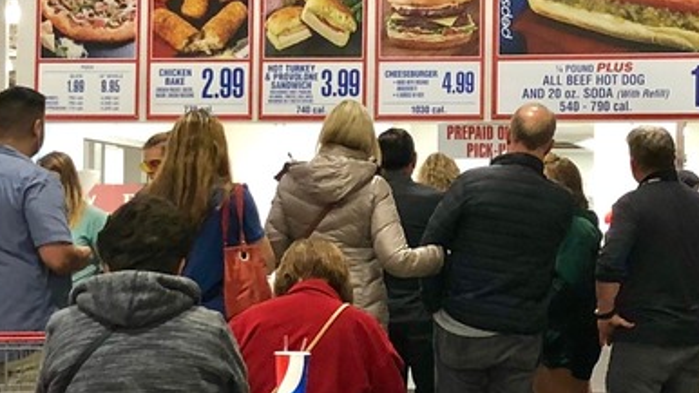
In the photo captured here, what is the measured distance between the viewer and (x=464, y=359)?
229 inches

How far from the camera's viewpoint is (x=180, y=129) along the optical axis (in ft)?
17.3

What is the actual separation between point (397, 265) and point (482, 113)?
3.41m

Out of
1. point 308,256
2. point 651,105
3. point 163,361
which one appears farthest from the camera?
point 651,105

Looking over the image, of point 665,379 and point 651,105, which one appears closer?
point 665,379

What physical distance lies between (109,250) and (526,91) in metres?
5.64

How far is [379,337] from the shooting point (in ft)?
14.3

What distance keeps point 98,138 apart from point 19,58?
0.76m

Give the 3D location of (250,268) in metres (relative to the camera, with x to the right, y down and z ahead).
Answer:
(-0.32, 0.23, 5.33)

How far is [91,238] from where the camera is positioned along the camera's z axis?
6.56m

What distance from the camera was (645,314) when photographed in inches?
238

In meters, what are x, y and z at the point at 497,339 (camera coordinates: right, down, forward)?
(0.52, 0.51, 5.78)

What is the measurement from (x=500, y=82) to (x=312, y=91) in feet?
3.52

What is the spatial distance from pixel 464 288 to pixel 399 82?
344cm

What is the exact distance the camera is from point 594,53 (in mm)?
8833

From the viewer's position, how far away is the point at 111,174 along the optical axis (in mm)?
10394

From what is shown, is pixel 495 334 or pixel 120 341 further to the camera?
pixel 495 334

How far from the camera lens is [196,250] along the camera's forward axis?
5351 millimetres

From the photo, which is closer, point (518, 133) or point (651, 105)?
point (518, 133)

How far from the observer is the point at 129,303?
129 inches

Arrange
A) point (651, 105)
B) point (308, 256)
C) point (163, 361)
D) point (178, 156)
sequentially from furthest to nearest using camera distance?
point (651, 105), point (178, 156), point (308, 256), point (163, 361)

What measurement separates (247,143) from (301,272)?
594 cm

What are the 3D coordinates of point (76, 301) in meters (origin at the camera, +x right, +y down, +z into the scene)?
(-0.55, 0.21, 3.39)
